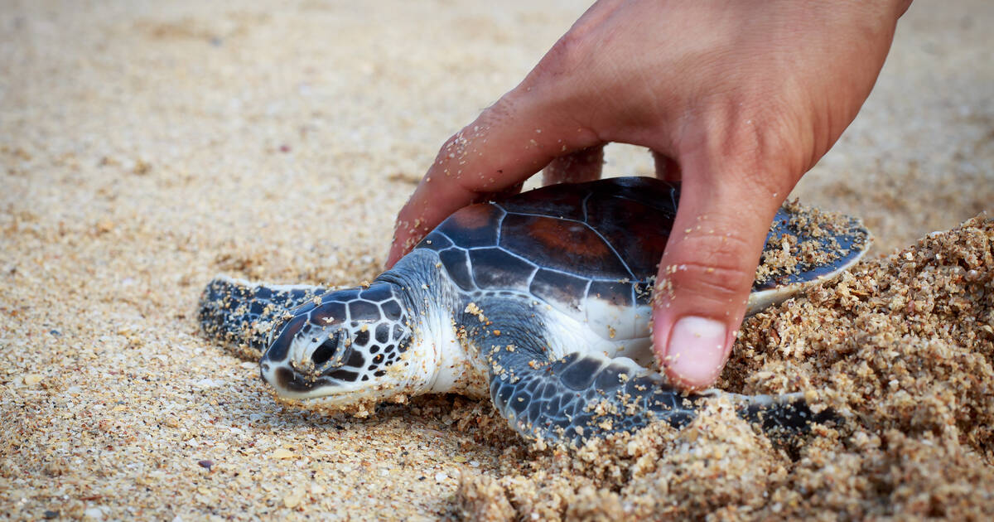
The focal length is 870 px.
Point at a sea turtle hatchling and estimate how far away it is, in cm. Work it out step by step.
Pixel: (518, 316)
Edge pixels: (214, 336), (866, 247)
Size in the image = sqrt((866 - 214)^2 + (336 - 247)^2) = 658 px
Actual size ≈ 18.0 cm
Depth = focal length * actual size / size in the image = 870 * 18.0 / 658 = 23.8 cm
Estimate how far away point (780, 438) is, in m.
0.19
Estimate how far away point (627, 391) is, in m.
0.20
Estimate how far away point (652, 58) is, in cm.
20.9
